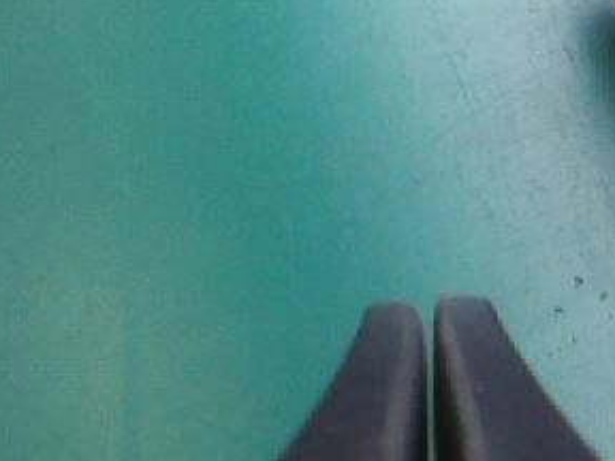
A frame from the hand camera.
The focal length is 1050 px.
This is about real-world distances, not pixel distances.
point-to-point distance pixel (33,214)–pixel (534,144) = 22 cm
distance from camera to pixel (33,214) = 48 cm
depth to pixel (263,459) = 39 cm
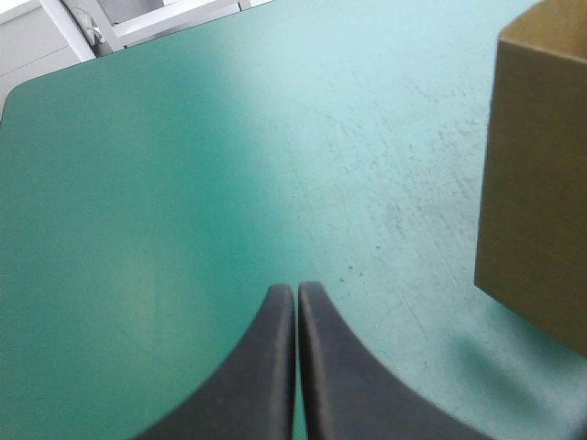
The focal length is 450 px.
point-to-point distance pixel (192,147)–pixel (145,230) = 11 cm
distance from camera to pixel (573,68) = 18 cm
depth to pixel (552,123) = 20 cm
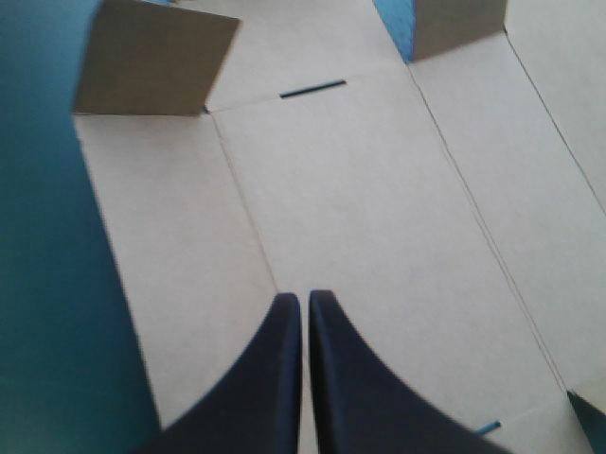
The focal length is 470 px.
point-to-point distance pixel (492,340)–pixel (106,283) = 28 cm
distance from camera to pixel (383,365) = 8 cm
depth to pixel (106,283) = 32 cm
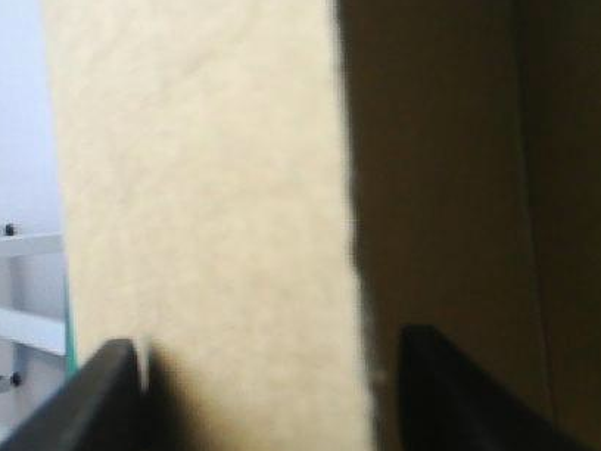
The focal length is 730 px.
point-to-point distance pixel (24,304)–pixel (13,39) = 87 cm
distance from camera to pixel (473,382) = 10 cm
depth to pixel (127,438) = 10 cm
